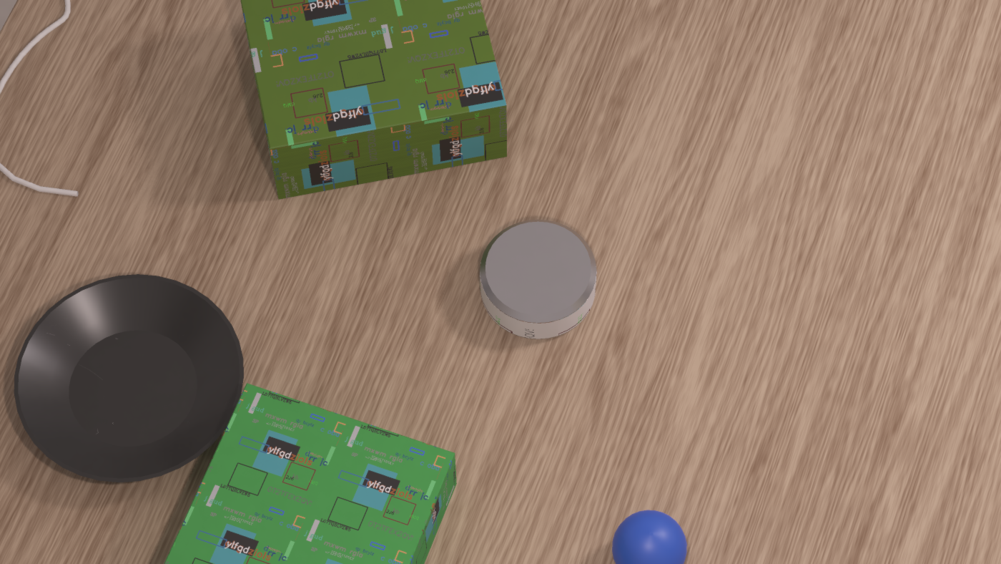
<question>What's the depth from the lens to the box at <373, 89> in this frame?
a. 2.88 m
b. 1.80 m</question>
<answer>b</answer>
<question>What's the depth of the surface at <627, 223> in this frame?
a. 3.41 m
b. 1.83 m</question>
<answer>b</answer>
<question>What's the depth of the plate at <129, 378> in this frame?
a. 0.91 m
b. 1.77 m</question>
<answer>b</answer>
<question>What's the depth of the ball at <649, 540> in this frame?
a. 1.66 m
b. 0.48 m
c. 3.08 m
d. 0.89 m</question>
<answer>a</answer>
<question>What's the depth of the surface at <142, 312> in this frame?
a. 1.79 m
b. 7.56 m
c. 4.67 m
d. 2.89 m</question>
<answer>a</answer>
